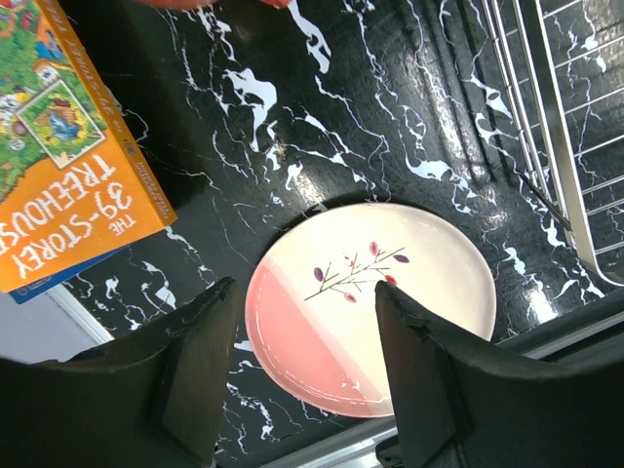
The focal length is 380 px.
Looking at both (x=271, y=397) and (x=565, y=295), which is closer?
(x=565, y=295)

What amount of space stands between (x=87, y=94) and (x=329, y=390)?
0.302 meters

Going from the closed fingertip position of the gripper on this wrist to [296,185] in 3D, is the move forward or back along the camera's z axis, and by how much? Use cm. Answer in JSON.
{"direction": "forward", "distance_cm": 14.2}

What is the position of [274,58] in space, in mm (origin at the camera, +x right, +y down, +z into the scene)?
(-27, -122, 259)

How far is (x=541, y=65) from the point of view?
158 millimetres

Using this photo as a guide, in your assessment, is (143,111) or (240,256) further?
(240,256)

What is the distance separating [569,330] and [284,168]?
0.290 metres

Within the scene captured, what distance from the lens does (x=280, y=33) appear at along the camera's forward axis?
0.829ft

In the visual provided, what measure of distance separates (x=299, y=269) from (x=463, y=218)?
0.445ft

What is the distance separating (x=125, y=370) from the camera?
0.059 meters

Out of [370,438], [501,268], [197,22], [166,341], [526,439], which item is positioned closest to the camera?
[526,439]

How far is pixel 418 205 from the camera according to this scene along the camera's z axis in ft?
0.965

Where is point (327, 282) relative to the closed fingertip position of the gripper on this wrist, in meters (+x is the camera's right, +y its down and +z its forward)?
(0.013, 0.017, 0.164)

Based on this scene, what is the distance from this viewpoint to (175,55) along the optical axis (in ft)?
0.851

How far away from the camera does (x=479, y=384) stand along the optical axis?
0.198ft

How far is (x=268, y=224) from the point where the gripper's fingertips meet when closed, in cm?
16.1

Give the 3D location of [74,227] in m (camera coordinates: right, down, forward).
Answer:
(-0.157, -0.007, 0.248)

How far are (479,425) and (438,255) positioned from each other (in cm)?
25.2

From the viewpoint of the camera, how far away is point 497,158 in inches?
10.97

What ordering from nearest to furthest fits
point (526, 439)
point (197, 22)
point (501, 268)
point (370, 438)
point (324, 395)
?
1. point (526, 439)
2. point (197, 22)
3. point (501, 268)
4. point (324, 395)
5. point (370, 438)

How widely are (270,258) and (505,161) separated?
0.192m

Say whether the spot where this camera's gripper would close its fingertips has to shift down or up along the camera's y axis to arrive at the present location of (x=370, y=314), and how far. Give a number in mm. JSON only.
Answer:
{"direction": "down", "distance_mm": 46}

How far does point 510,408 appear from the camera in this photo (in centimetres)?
5.2

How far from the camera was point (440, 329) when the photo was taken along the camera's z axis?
0.093 metres

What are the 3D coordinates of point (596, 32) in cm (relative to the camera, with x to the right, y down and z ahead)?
(18.5, -13.4, 24.6)

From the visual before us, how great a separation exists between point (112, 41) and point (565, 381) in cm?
31.0
